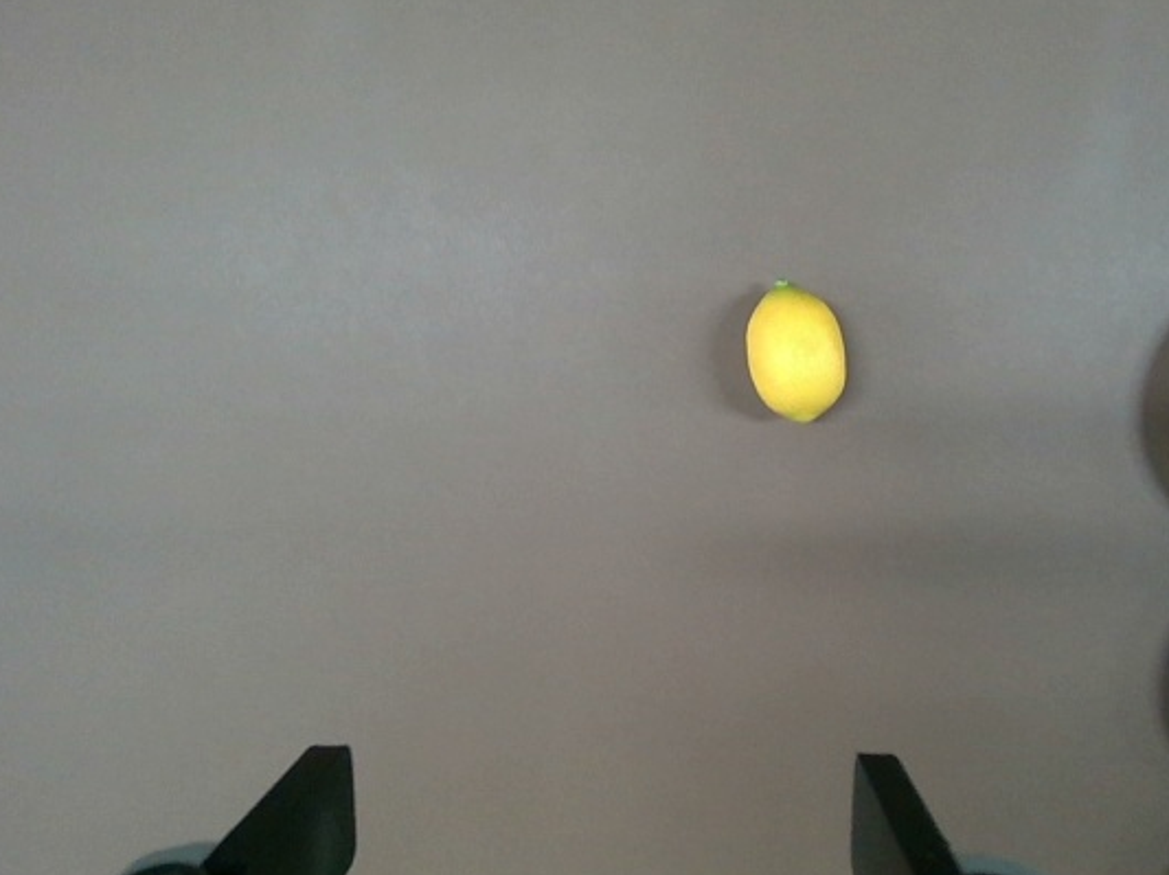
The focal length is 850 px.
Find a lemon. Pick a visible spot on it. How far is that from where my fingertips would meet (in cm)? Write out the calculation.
Where the fingertips would meet: pixel (604, 795), depth ≈ 16.4 cm
Lemon: pixel (795, 343), depth ≈ 53.1 cm
Ahead = object depth - fingertip depth = 53.1 - 16.4 = 36.7 cm
Right of the fingertips ≈ 9.6 cm
Down from the fingertips ≈ -14.4 cm
Total distance = √(ahead² + right² + down²) = √(36.7² + 9.6² + (-14.4)²) = 40.6 cm
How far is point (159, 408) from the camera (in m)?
0.603
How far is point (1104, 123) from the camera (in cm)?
56.3
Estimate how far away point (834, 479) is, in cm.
60.6
